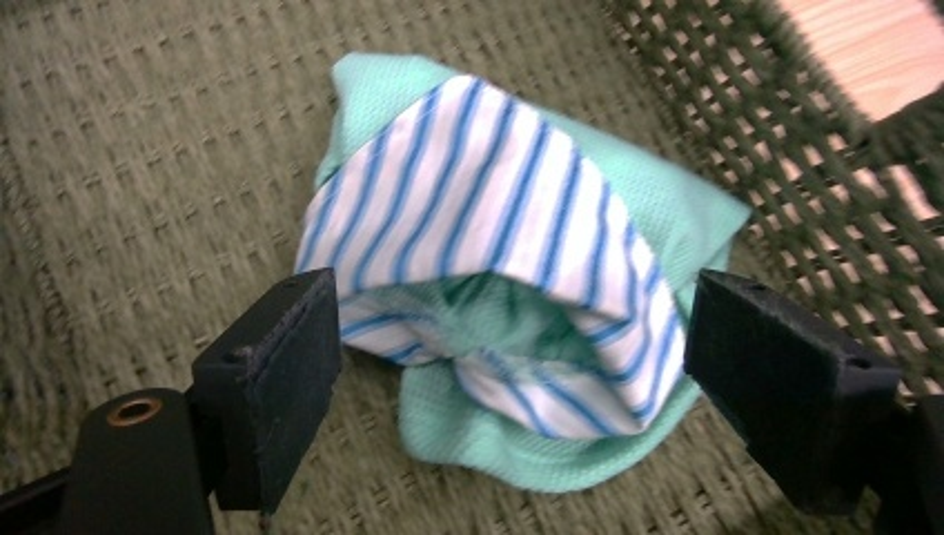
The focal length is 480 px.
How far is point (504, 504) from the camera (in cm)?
16.9
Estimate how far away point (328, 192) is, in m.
0.166
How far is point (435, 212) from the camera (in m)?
0.153
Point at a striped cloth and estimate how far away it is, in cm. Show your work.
Pixel: (470, 197)
Edge pixels: (454, 370), (570, 138)
Size in pixels = sqrt((570 - 454)^2 + (370 - 138)^2) = 259 px
Actual size ≈ 8.4 cm
Depth = focal length * actual size / size in pixels = 480 * 8.4 / 259 = 15.6 cm
